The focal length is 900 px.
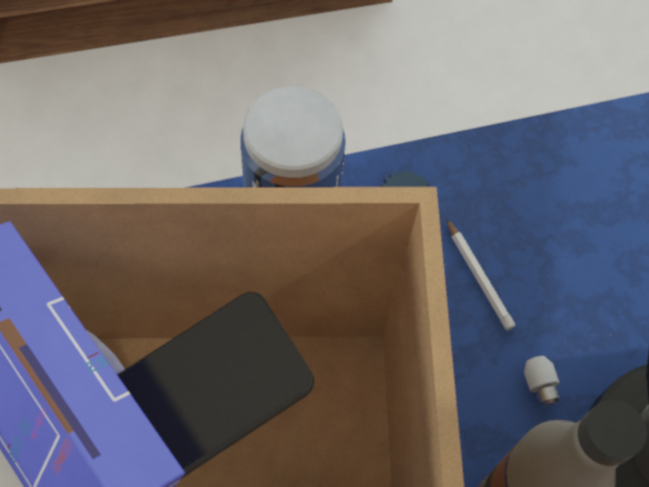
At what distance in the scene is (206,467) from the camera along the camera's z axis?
2.165ft

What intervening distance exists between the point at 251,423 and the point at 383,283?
0.511 feet

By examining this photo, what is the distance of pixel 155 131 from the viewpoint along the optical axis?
175.8 centimetres

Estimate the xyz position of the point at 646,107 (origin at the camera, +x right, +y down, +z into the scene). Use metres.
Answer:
(0.296, -0.125, 0.825)

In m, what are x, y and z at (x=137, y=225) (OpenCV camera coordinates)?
(-0.111, -0.011, 0.534)

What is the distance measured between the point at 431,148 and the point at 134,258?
324mm

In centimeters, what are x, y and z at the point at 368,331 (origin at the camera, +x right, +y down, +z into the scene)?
(3.4, 6.8, 70.0)

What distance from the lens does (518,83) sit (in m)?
1.844

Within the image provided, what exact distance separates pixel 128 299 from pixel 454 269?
0.270 m

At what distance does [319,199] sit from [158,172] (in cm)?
124.6

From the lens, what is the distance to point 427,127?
1.787 m

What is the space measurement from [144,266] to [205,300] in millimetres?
68

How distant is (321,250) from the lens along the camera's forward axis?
56.9 centimetres

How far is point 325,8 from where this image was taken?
6.235 feet

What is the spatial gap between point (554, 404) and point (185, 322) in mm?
287

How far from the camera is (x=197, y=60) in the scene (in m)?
1.839

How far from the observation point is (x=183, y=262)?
0.580m

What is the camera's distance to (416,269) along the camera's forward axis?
20.95 inches
